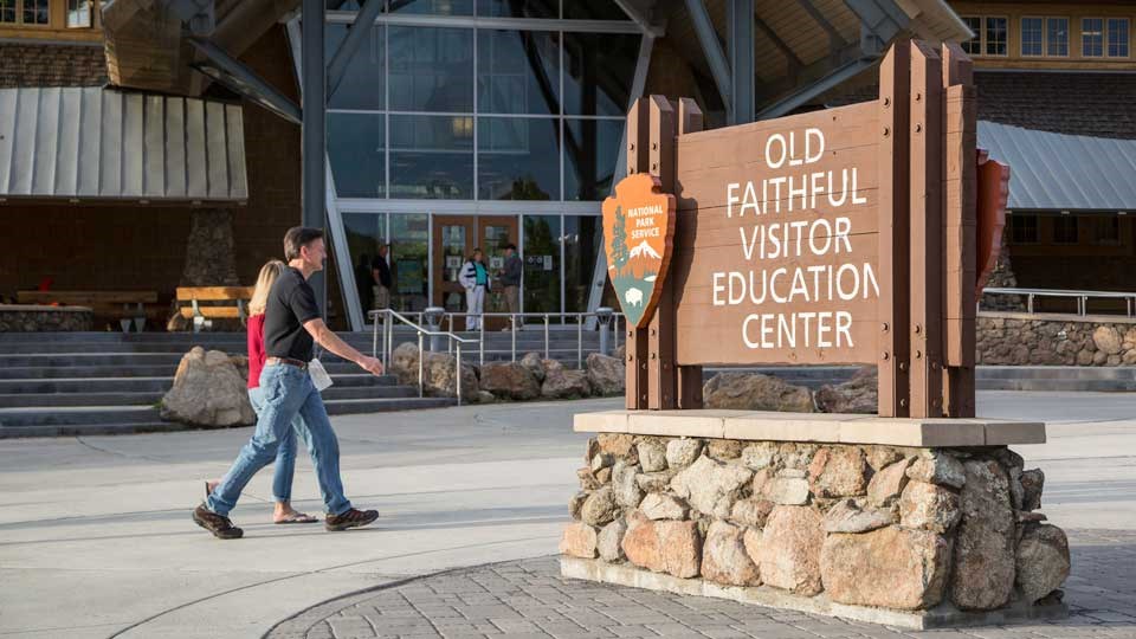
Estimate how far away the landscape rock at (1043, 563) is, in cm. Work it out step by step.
Edges: (1042, 523), (1042, 598)
Actual size ≈ 31.3 cm
Size in the image = 598 - 523 = 75 px
Focal length ≈ 1550 px
Depth = focal length · actual size / size in the image = 1550 · 31.3 / 75 = 646.9 cm
